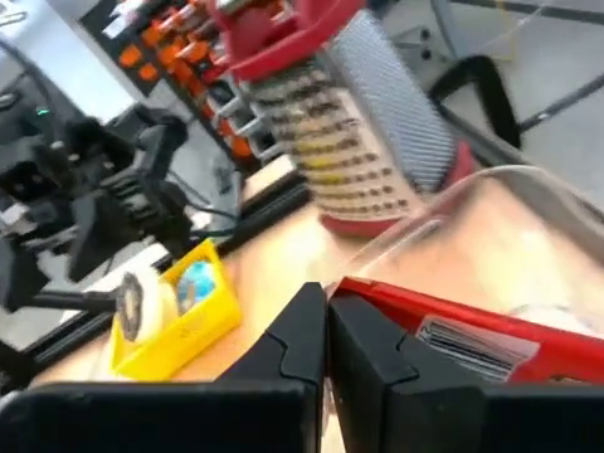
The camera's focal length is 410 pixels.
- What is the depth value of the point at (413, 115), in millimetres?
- 332 millimetres
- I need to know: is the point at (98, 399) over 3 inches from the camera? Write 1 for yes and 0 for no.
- 0
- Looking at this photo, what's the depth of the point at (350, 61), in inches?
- 11.7 inches
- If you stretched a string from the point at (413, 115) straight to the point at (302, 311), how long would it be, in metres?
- 0.284 metres
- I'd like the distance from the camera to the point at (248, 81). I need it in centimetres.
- 32.5 centimetres
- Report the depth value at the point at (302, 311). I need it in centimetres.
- 8.5 centimetres
